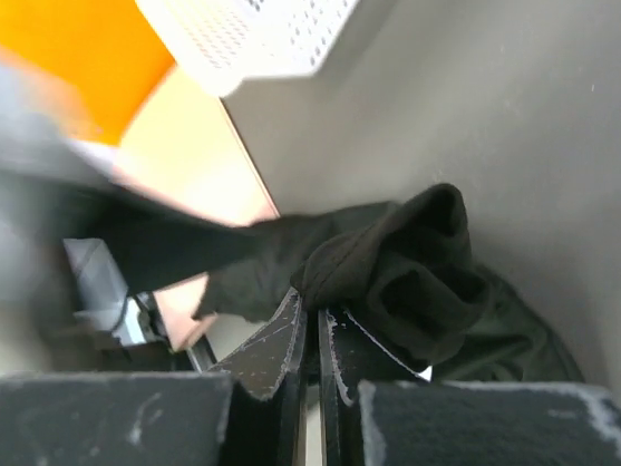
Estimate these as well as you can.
Is the spot at [238, 165] at less than 1 meter from the camera? True or false?
Answer: true
what depth is the spot at [115, 227] at
(in m) Roughly is fine. Just the number.
Answer: 0.18
is the spot at [340, 204] further away than 0.3 meters from cam
True or false?
Answer: true
Depth estimate for the spot at [171, 293], please. (in m) Roughly is fine. Just the number.
Answer: 0.56
Estimate depth: the spot at [617, 324]. (in m) Roughly is fine. Just the number.
Answer: 0.24
Tell me the distance between the camera and the spot at [356, 371]. (in m) Roughly is fine. Just the number.
Answer: 0.08
